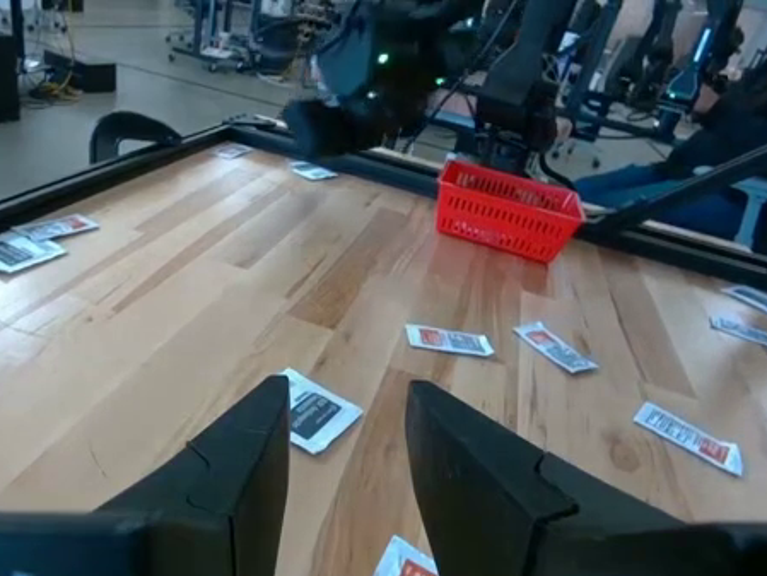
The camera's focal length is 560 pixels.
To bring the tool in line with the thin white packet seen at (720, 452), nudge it right.
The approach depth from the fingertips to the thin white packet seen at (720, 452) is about 8.3 in.
